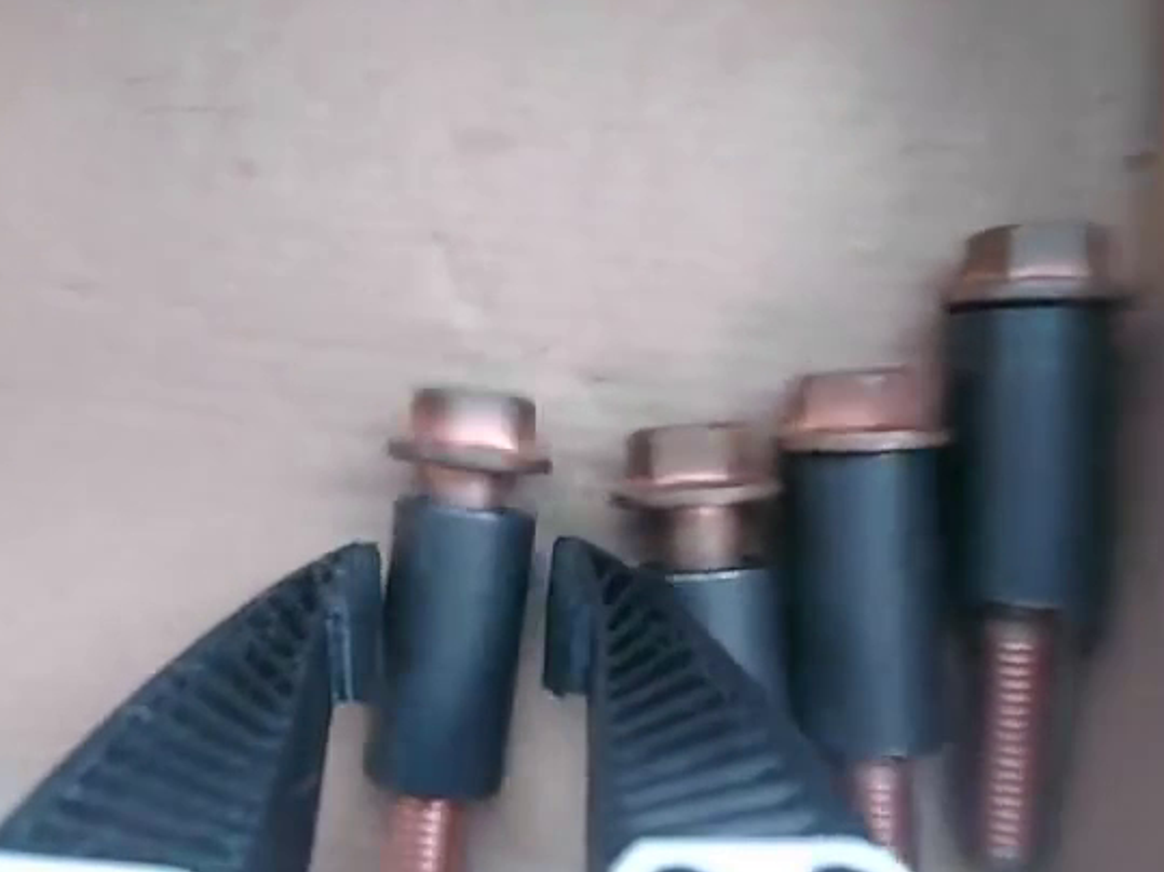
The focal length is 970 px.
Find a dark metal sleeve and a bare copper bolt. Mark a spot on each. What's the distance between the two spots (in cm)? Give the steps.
Dark metal sleeve: pixel (461, 560), depth ≈ 12.4 cm
Bare copper bolt: pixel (469, 441), depth ≈ 12.7 cm
Gap across the image ≈ 1.5 cm
Depth gap = 12.7 - 12.4 = 0.3 cm
Distance = √(gap across the image² + depth gap²) = √(1.5² + 0.3²) = 1.5 cm
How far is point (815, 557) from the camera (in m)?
0.126
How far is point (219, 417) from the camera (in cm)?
15.0
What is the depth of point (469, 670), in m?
0.122
